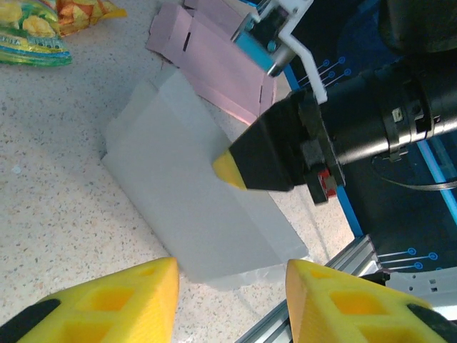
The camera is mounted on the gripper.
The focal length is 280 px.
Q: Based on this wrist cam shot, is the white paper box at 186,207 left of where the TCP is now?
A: Yes
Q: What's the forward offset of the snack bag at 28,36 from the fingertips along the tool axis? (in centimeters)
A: 27.7
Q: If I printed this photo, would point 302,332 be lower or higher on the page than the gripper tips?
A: Lower
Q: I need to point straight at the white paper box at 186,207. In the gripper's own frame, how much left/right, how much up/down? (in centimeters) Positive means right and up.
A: -4.8, -8.9
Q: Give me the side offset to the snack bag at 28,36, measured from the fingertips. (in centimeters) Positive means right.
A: -23.4
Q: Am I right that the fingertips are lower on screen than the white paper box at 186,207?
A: Yes
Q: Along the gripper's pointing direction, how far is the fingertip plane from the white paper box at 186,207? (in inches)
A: 6.6
